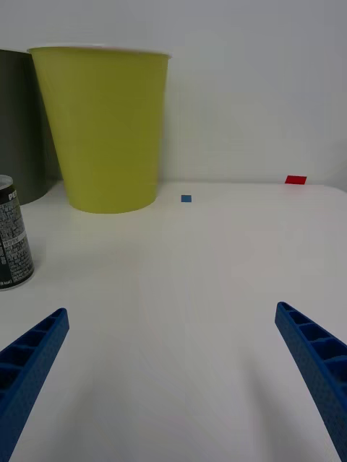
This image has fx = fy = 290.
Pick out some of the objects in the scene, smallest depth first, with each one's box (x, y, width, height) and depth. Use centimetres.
1. yellow-green bucket: [30, 47, 138, 166]; 37.4 cm
2. dark gray bucket: [0, 50, 48, 154]; 45.5 cm
3. blue square tape: [181, 195, 11, 8]; 53.2 cm
4. red tape: [285, 175, 22, 10]; 62.5 cm

